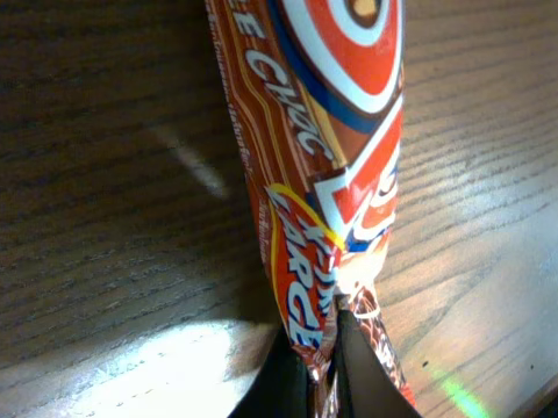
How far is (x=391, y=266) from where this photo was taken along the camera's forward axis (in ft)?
0.396

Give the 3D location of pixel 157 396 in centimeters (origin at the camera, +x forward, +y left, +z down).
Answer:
(9.7, 3.0, 4.7)

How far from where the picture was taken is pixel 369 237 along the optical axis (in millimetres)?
73

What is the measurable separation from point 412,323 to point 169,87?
119 mm

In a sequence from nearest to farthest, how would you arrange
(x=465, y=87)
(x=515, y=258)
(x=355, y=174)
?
(x=355, y=174)
(x=465, y=87)
(x=515, y=258)

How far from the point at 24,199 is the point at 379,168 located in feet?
0.198

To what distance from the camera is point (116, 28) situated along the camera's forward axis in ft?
0.209

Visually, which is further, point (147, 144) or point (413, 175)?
point (413, 175)

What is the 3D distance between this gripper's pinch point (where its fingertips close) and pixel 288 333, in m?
0.019

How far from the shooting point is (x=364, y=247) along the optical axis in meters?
0.074

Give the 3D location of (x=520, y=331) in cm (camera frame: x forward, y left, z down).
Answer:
(19.5, -13.2, 6.7)

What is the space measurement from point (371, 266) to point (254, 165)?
3.4cm

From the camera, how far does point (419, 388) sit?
0.537 ft

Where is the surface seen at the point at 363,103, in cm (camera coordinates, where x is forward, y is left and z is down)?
(5.4, -1.2, -1.5)

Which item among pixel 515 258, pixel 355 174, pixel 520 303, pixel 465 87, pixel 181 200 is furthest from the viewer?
pixel 520 303

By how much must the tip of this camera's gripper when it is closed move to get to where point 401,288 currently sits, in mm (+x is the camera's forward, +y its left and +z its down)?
(34, -35, -7)

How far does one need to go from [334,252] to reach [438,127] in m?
0.063

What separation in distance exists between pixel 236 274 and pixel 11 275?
0.044 meters

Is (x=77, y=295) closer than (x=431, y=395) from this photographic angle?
Yes

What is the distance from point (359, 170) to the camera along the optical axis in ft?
0.196

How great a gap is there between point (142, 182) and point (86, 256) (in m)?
0.018

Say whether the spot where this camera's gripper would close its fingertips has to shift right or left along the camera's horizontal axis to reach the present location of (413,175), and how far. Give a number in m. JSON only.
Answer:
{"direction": "right", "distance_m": 0.032}

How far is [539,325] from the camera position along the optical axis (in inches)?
8.13

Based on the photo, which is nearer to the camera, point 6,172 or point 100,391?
point 6,172

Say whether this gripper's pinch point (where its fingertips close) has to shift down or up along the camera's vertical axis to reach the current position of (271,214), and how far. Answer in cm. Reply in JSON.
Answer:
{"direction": "up", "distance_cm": 3.3}

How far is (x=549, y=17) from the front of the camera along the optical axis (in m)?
0.111

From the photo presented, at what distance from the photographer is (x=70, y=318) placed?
7.9cm
